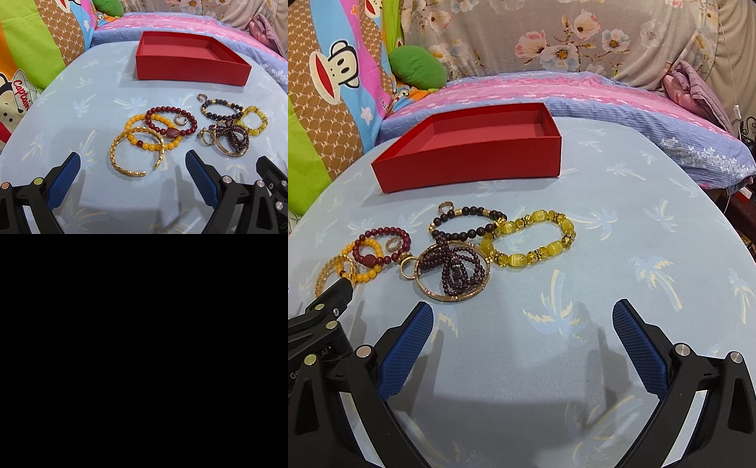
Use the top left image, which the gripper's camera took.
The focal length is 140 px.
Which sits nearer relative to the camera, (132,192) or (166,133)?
(132,192)

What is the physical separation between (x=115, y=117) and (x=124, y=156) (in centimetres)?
6.3

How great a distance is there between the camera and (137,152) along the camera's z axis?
150 mm

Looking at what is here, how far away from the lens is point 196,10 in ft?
3.013

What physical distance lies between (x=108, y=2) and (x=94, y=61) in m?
0.762

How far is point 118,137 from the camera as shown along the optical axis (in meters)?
0.156

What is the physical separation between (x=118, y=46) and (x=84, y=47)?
0.131 metres

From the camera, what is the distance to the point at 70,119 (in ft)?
0.604

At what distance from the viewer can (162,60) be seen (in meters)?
0.218

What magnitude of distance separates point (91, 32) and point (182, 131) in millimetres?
553

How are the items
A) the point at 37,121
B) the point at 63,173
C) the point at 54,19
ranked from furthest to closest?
the point at 54,19 > the point at 37,121 > the point at 63,173

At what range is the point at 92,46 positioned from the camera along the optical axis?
1.745ft

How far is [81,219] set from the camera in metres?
0.094

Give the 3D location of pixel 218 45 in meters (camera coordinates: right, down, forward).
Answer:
(0.235, -0.213, 0.330)

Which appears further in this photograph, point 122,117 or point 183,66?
point 183,66

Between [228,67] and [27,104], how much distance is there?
1.499 feet

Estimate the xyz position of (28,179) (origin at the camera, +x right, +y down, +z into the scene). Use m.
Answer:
(-0.144, 0.083, 0.112)

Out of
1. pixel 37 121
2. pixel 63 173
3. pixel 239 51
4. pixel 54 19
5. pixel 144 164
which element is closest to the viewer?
pixel 63 173

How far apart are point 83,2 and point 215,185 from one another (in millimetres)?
718

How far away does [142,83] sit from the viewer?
24.4 cm

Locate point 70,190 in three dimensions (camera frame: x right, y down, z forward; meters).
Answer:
(-0.076, 0.079, 0.114)

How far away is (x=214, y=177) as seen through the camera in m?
0.074
